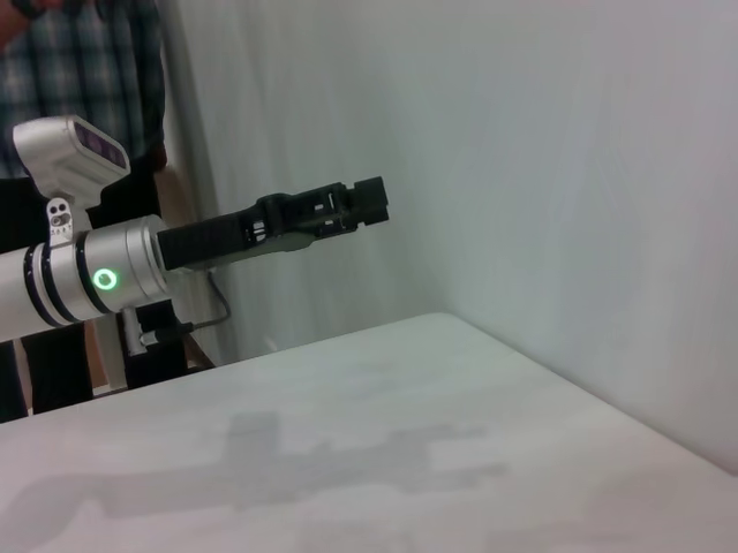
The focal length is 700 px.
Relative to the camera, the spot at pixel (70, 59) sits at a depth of 1.27 m.
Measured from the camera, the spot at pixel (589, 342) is 0.63 m away.
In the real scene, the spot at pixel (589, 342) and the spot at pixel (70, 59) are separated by 1.08 m, point to point.
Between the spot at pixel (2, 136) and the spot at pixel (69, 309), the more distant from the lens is the spot at pixel (2, 136).
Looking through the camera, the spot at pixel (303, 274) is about 1.27 m away.
